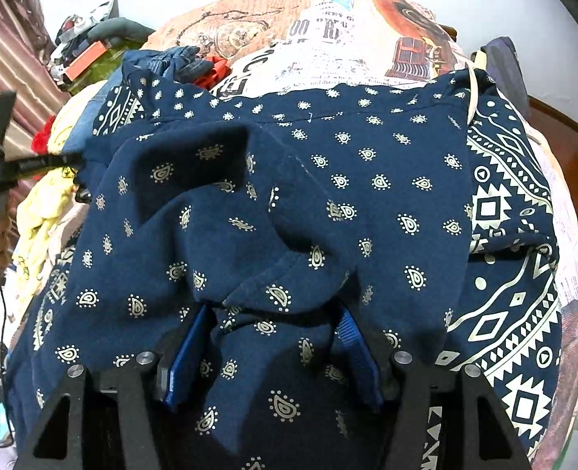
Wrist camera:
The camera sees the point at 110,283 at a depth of 9.3 cm.
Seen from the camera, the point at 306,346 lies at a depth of 8.9 cm.
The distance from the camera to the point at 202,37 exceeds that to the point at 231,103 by 21.2 cm.
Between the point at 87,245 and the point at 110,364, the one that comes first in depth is the point at 110,364.
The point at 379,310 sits 10.1 cm from the camera.
